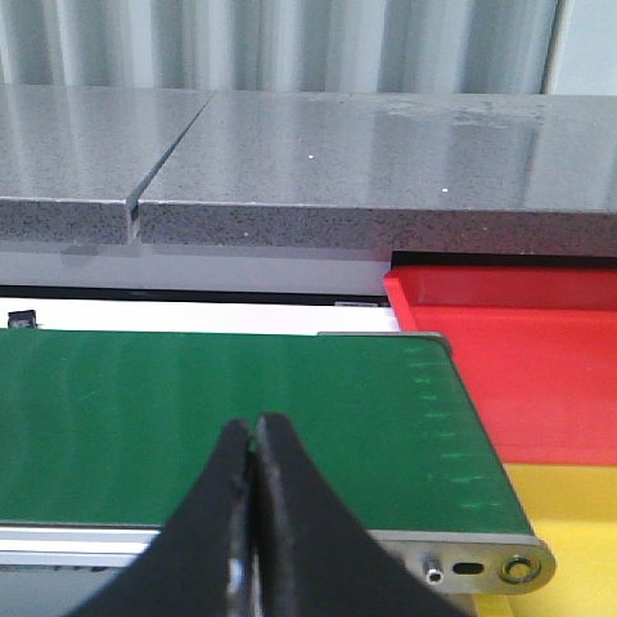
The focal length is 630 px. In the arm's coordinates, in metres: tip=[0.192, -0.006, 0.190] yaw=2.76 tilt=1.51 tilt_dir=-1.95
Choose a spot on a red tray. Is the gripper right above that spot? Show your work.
Red tray: pixel (559, 350)
Where the gripper would land: below the image
Gap right in the image ~ 0.228 m
Gap up in the image ~ 0.342 m
Image right, in the arm's axes = (cos(yaw), sin(yaw)) = (cos(2.76), sin(2.76)) = (-0.928, 0.372)
Image up, in the arm's axes = (-sin(yaw), cos(yaw)) = (-0.372, -0.928)
Move = gap right * image right + gap up * image up = 0.228 * (-0.928, 0.372) + 0.342 * (-0.372, -0.928) = (-0.339, -0.233) m
Goal = tip + move = (0.192, -0.006) + (-0.339, -0.233) = (-0.147, -0.239) m
Length of the move = sqrt((-0.339)**2 + (-0.233)**2) = 0.411 m
Lined up (within 0.02 m)? 0.411 >= 0.02, so no
